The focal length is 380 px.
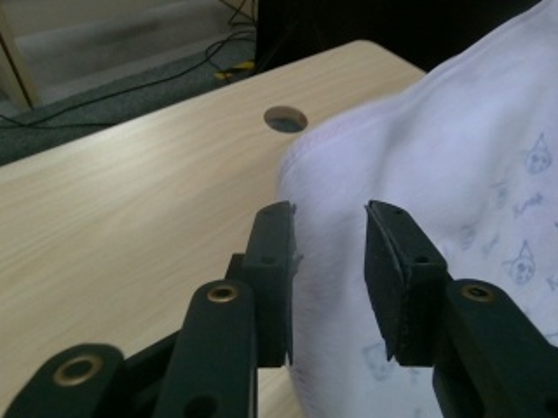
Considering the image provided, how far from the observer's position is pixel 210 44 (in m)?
1.788

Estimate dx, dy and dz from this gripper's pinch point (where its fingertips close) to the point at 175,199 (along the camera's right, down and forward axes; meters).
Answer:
(-0.104, -0.016, 0.220)

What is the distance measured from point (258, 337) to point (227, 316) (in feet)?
0.049

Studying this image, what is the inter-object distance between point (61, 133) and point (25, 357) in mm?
1204

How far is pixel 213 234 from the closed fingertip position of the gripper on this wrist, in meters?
0.213

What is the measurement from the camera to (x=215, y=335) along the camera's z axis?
6.0 cm

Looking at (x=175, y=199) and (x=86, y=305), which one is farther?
(x=175, y=199)

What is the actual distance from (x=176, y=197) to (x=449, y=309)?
29.5 centimetres

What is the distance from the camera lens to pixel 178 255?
0.978 ft

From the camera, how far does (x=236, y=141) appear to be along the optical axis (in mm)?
390

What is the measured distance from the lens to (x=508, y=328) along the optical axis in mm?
58

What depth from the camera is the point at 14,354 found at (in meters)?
0.239

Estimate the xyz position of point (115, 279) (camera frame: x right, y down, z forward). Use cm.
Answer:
(-11.8, 5.1, 27.9)

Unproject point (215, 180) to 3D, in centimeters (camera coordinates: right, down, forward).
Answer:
(-5.8, -2.6, 35.3)

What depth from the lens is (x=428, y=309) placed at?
0.240ft

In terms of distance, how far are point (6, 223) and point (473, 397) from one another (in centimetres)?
33.8

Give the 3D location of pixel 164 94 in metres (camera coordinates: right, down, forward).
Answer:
(-0.441, -0.442, 1.481)

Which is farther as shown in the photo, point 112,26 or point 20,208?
point 112,26

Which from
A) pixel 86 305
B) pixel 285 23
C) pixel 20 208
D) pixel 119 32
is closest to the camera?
pixel 86 305

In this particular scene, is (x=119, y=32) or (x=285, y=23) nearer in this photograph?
(x=285, y=23)

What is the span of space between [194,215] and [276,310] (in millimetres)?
259

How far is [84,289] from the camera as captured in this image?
271mm

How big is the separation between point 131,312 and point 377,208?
223mm

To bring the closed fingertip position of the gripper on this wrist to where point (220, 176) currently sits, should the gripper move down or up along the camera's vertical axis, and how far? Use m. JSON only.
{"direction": "up", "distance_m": 0.038}

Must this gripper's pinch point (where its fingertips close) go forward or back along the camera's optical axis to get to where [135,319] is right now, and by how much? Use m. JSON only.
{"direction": "forward", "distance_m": 0.149}

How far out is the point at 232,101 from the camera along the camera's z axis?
434 millimetres

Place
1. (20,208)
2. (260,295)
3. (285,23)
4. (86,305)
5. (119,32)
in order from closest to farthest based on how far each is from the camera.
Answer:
(260,295)
(86,305)
(20,208)
(285,23)
(119,32)
